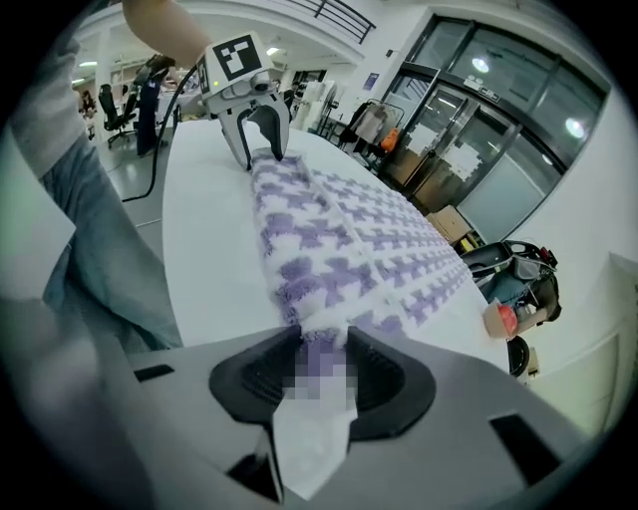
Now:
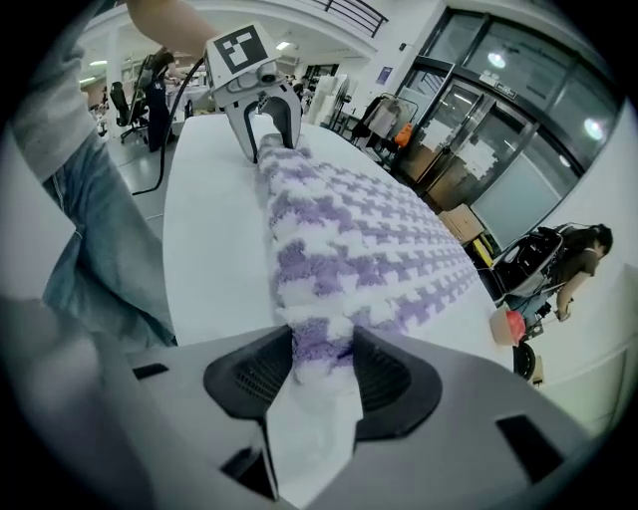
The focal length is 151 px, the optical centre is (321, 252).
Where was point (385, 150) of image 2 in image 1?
[372, 155]
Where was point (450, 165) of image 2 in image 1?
[435, 168]
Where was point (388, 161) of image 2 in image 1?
[375, 166]
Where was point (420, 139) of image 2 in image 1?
[406, 144]
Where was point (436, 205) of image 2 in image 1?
[422, 207]
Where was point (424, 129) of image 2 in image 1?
[409, 134]
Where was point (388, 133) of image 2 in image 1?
[374, 139]
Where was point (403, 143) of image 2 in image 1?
[389, 148]
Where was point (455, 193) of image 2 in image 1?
[441, 195]
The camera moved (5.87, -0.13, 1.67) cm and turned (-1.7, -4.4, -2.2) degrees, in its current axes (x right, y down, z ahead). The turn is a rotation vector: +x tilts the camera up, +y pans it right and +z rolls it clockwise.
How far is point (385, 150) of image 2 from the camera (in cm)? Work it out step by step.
Match in image 1: (372, 155)
Lens distortion: too large to triangulate
Depth by eye: about 309.9 cm
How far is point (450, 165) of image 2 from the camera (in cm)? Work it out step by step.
Match in image 1: (435, 168)
Lens distortion: too large to triangulate
Depth by eye: about 199.6 cm
